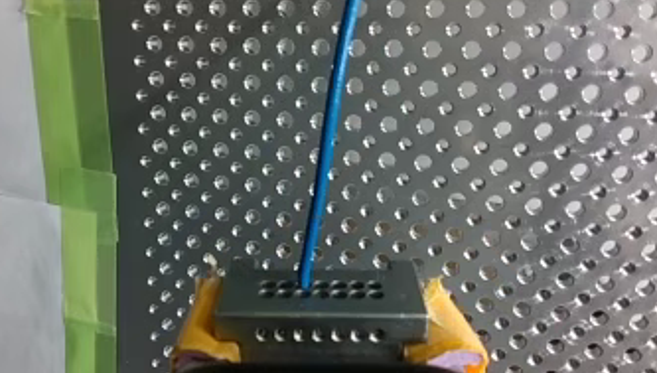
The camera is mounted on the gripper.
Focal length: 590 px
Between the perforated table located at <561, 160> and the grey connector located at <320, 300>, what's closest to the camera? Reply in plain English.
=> The nearer to the camera, of the perforated table located at <561, 160> and the grey connector located at <320, 300>, is the grey connector.
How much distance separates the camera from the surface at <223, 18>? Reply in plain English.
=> The depth at the surface at <223, 18> is 0.338 m.
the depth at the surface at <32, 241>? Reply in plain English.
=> Looking through the camera, the surface at <32, 241> is about 0.402 m away.
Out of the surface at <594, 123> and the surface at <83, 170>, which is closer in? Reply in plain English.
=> Between the surface at <594, 123> and the surface at <83, 170>, the lens is nearest to the surface at <594, 123>.
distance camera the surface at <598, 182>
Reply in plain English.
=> The image puts the surface at <598, 182> at a depth of 0.313 m.
